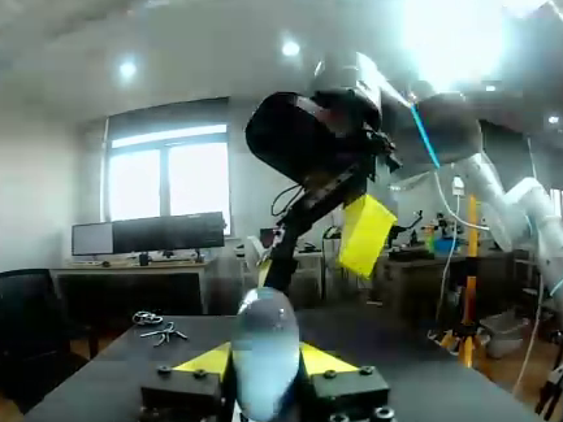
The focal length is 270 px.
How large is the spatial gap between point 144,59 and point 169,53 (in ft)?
0.776

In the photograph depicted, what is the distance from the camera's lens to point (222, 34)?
6.166ft

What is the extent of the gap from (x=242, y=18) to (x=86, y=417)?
234.1cm

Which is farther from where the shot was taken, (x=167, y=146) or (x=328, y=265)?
(x=167, y=146)

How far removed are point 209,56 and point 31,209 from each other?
220.5cm

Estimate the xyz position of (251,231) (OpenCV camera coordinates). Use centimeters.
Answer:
(-31.0, 21.4, 282.4)

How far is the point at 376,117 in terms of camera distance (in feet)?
0.869

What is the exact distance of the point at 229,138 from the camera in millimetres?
2907

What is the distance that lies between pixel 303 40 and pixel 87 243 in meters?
2.841

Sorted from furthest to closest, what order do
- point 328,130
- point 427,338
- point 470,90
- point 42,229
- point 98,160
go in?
point 98,160 > point 470,90 > point 42,229 > point 427,338 > point 328,130

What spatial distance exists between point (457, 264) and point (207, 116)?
280.5 cm

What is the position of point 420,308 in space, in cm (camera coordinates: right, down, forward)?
(84.3, 55.6, 141.1)

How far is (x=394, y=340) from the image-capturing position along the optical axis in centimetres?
47.2

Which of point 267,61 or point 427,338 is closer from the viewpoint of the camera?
point 427,338

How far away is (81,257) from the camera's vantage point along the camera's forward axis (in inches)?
91.44

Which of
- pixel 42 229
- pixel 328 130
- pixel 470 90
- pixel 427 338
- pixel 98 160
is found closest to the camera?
pixel 328 130

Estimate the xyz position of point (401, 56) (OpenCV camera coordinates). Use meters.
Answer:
(1.163, -1.525, 2.167)

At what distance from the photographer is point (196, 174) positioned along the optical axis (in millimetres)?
2918

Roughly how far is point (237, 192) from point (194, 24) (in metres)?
1.751

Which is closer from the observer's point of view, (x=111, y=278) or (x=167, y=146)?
(x=111, y=278)

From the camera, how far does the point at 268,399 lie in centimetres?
8.3

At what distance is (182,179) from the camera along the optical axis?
2901mm

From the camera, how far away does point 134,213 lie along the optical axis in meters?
2.817
